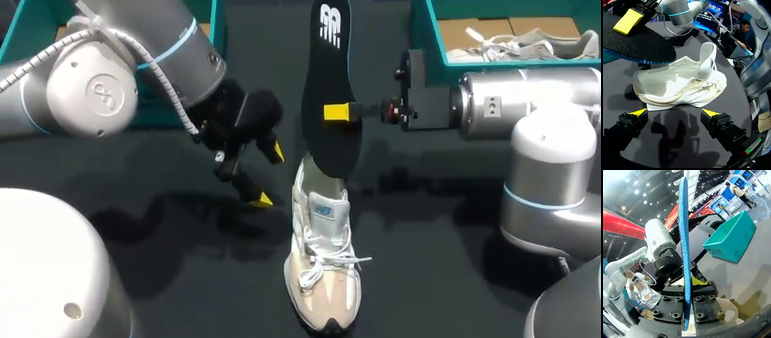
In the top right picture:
which farther point column 702, row 75 or point column 661, row 70: point column 661, row 70
camera depth of point column 655, row 71: 15 cm
distant one of point column 692, row 57, point column 729, row 123: point column 692, row 57
farther from camera (point column 633, row 109 vs point column 712, row 131): point column 633, row 109
Distance (point column 729, row 123, point column 661, row 70): 16 cm
